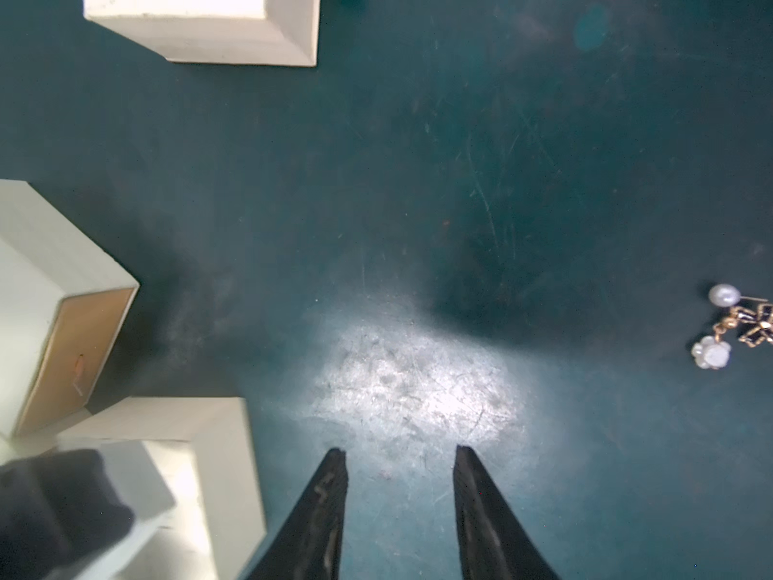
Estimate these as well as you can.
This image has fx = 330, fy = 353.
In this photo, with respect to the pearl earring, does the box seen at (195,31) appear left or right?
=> Left.
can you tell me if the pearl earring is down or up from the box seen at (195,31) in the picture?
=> Down.
